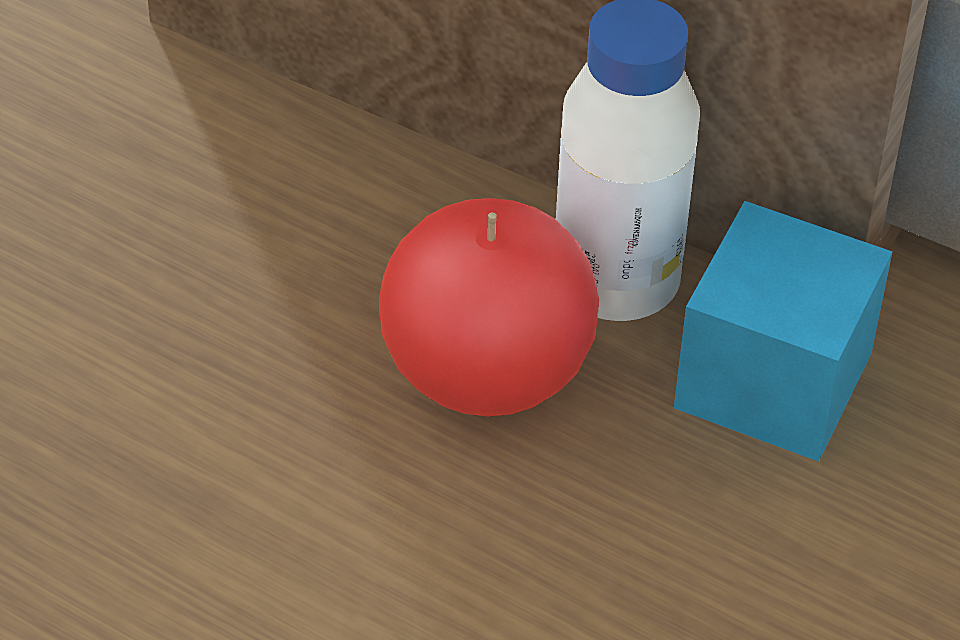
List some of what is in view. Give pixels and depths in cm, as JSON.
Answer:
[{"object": "block", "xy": [780, 329], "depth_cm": 80.6}]

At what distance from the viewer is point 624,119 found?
0.809 metres

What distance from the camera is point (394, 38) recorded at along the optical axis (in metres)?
0.900

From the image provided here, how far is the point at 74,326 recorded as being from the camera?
0.866 meters

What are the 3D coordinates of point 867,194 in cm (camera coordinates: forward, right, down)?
(83.6, 12.2, -4.0)

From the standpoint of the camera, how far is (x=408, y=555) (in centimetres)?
80.9

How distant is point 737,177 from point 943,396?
97mm

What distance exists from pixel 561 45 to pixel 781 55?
0.267 feet

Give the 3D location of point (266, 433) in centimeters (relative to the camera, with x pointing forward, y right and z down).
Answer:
(83.9, -6.8, 3.6)

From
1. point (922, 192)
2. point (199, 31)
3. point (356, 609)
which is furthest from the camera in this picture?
point (199, 31)

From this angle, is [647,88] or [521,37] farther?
[521,37]

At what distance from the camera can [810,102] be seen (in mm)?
821

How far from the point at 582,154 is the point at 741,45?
5.9 cm

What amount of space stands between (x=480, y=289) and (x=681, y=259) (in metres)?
0.096

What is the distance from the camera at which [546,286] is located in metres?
0.805

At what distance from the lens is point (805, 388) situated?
81.4cm

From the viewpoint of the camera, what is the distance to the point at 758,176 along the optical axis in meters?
0.856

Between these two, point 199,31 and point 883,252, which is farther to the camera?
point 199,31
